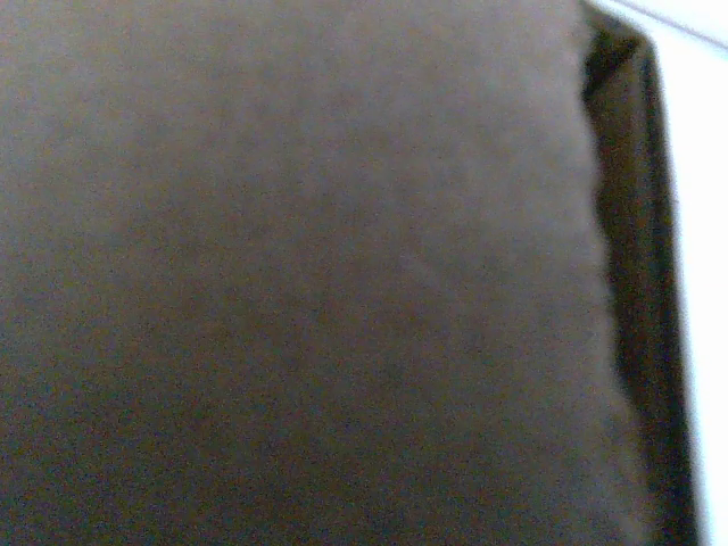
From the camera, how far is point (x=694, y=113)?
=> 23.7 centimetres.
From the camera, how far is point (x=709, y=182)?
=> 22.7 centimetres.
From the camera, how far is point (x=675, y=123)?
=> 23.3 centimetres.
From the camera, how far is point (x=693, y=48)?
=> 25.1 centimetres.
